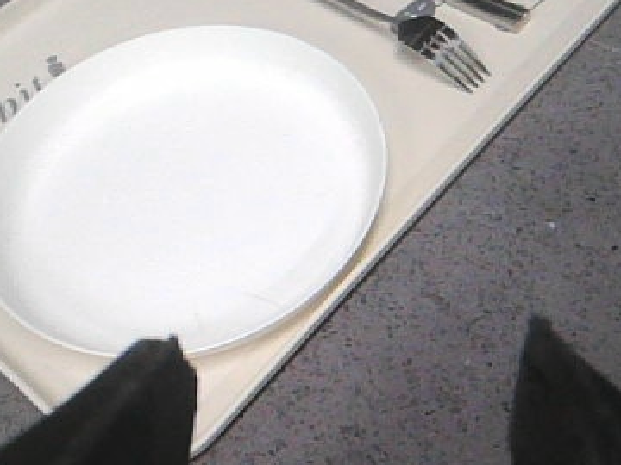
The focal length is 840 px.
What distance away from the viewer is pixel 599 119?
388 mm

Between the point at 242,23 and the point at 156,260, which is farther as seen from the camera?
the point at 242,23

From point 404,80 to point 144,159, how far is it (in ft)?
0.436

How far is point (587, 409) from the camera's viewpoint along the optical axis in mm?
95

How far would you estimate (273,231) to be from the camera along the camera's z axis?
372mm

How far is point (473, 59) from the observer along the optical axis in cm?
41.7

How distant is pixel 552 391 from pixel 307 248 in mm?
262

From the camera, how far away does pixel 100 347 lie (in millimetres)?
346

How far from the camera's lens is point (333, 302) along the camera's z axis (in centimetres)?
34.5

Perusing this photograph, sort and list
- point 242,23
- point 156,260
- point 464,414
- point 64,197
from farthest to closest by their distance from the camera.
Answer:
point 242,23 → point 64,197 → point 156,260 → point 464,414

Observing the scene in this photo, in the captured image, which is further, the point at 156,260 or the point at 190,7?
the point at 190,7

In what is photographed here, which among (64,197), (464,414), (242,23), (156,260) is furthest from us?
(242,23)

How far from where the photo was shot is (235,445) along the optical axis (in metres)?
0.326

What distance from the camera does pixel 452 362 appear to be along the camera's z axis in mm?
332

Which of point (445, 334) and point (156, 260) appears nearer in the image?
point (445, 334)

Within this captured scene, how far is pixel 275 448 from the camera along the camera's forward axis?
1.059 feet

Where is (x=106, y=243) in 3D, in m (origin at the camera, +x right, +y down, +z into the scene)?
(-0.090, 0.005, 0.381)

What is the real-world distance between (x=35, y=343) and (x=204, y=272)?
0.074m

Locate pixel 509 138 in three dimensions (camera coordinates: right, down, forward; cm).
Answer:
(9.3, -4.4, 38.9)

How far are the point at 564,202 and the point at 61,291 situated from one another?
8.70 inches

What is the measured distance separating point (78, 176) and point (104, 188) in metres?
0.016

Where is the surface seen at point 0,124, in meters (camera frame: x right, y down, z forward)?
(-0.155, -0.055, 0.435)

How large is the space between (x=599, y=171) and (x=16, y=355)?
0.261 meters
